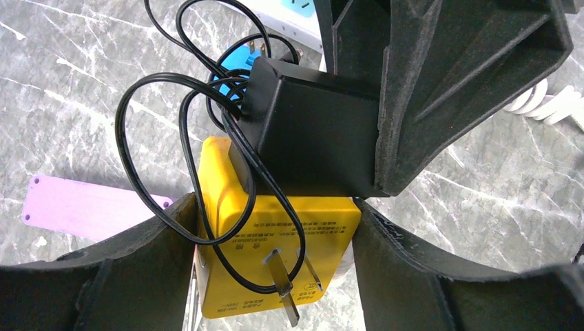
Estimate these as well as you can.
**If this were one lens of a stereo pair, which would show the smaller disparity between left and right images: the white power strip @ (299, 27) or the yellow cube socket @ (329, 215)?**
The white power strip.

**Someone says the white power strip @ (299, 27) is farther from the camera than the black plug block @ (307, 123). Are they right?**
Yes.

